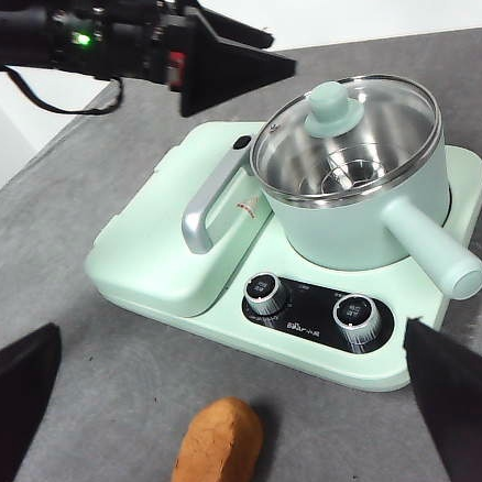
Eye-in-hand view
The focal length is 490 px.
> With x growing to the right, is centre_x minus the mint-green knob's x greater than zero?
No.
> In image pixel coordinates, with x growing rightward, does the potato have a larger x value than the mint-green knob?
No.
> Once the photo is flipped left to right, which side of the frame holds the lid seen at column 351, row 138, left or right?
Left.
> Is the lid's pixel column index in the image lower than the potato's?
No.
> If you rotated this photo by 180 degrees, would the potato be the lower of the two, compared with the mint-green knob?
No.
